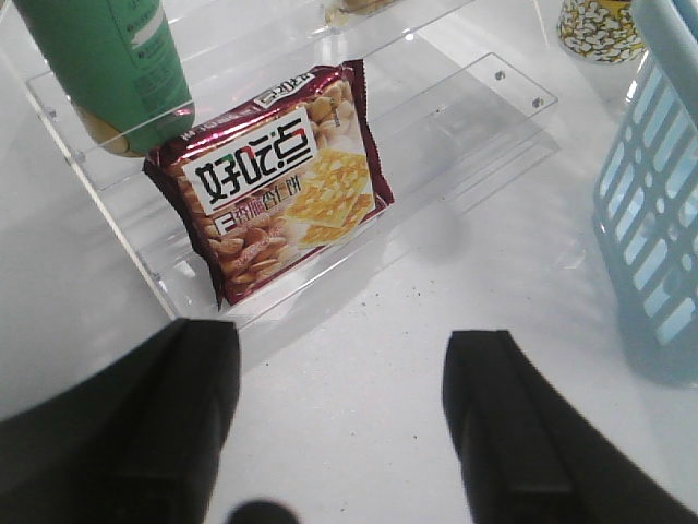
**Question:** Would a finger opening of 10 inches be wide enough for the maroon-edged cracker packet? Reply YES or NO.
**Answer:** YES

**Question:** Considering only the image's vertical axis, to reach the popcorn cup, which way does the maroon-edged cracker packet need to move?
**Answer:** up

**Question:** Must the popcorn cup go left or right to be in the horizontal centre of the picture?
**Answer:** left

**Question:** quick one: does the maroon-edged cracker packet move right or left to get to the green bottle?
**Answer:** left

